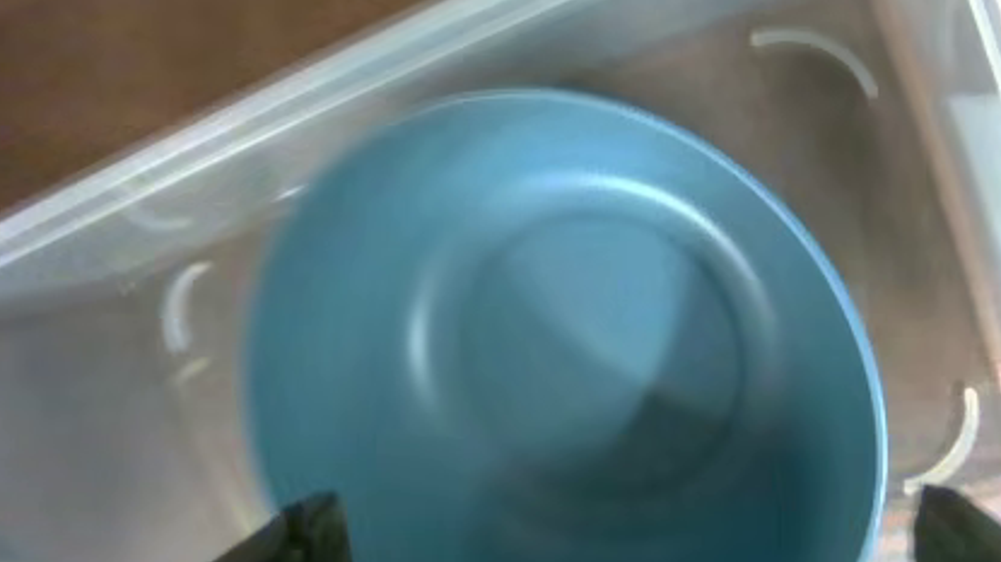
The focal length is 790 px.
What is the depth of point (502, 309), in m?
0.248
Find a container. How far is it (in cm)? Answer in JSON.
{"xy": [775, 6], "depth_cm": 22.5}
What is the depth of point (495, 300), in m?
0.247
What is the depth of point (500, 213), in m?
0.237
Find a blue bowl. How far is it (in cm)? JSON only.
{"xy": [560, 363], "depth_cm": 24.7}
